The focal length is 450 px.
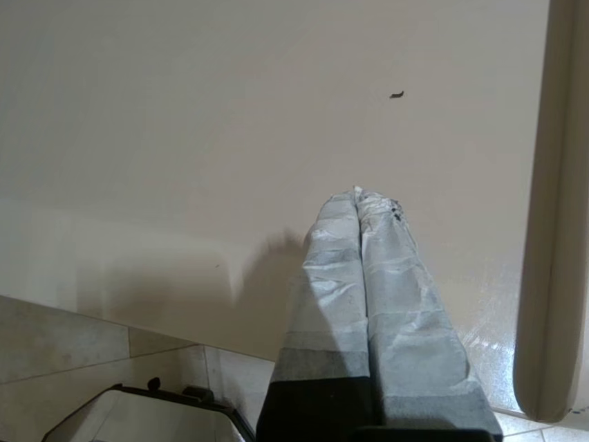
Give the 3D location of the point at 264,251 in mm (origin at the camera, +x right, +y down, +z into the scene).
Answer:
(-12, 13, 189)

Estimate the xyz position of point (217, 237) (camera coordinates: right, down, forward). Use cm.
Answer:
(-3.3, 0.7, 19.3)

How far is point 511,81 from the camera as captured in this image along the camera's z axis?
0.635 feet

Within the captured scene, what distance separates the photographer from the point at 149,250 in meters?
0.20

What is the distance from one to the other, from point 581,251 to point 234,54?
6.73 inches

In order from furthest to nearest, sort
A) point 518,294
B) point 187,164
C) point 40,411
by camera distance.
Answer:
point 40,411 > point 187,164 > point 518,294

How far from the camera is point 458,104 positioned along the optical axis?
194mm

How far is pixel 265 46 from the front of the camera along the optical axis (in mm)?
215

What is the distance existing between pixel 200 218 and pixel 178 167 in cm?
2.7

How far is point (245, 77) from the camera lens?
21.2 cm

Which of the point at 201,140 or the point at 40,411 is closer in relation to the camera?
the point at 201,140

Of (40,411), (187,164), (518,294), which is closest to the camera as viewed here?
(518,294)

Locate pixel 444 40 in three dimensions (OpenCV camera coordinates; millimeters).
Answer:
(70, -84, 204)

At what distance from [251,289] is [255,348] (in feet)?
0.08

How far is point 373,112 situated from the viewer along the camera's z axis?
199 mm

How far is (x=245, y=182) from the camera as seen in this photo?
0.20m

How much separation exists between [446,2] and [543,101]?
0.07m

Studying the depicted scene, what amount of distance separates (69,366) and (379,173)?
981 mm

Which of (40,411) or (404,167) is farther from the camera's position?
(40,411)

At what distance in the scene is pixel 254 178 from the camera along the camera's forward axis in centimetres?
19.8

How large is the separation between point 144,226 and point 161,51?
0.09 m

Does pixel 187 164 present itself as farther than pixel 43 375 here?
No

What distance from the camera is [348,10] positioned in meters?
0.21
